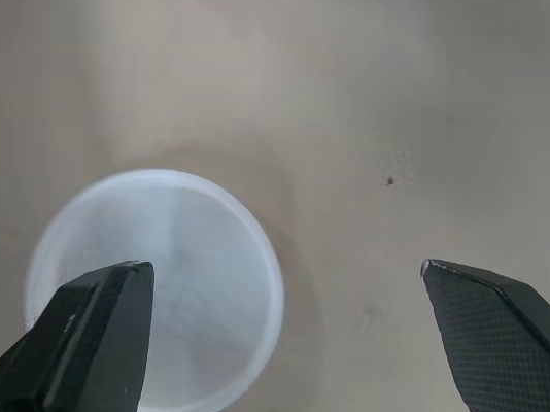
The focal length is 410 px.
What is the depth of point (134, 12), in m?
0.120
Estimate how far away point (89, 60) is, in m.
0.118
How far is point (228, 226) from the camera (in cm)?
11.2
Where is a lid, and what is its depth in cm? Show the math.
Pixel: (176, 295)
Opposite edges: (65, 206), (257, 376)
Apparent span = sqrt((257 - 65)^2 + (376 - 206)^2) = 256 px
Physical span ≈ 6.9 cm
Distance from the camera = focal length * physical span / apparent span = 410 * 6.9 / 256 = 11.1 cm
